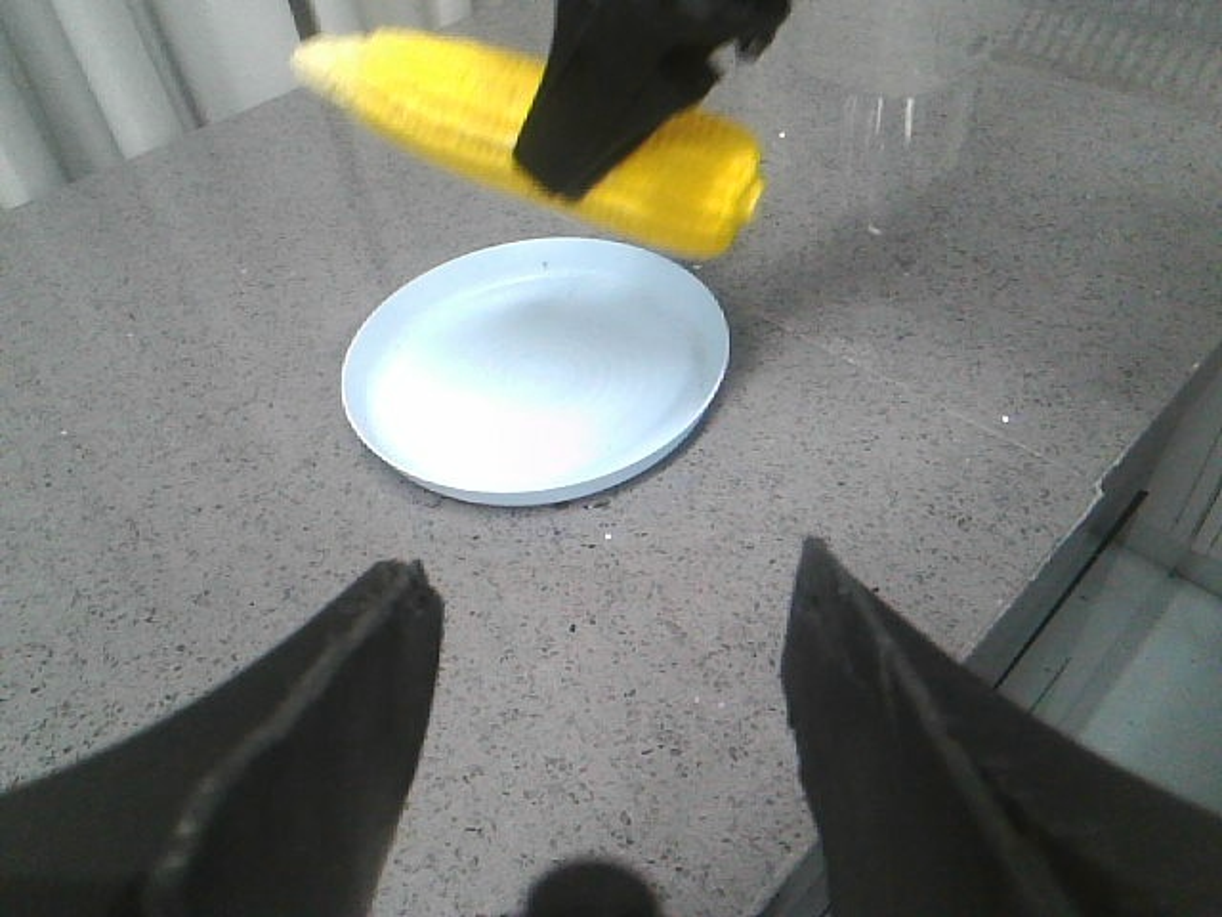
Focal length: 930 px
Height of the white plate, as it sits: 1.7 centimetres
